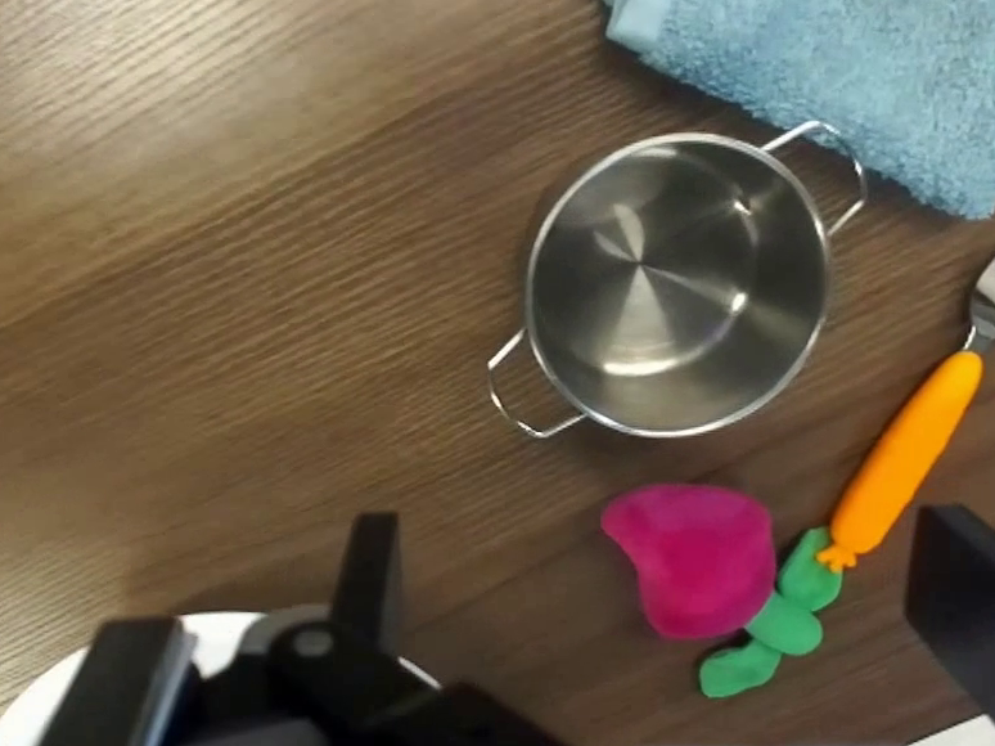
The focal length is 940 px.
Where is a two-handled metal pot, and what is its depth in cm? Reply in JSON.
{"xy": [676, 283], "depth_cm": 36.3}
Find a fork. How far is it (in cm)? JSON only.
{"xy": [904, 457], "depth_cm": 38.3}
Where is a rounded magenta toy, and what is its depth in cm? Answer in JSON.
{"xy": [696, 560], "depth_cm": 35.3}
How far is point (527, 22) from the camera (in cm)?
33.6
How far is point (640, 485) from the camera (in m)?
0.395
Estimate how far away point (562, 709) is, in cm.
43.2
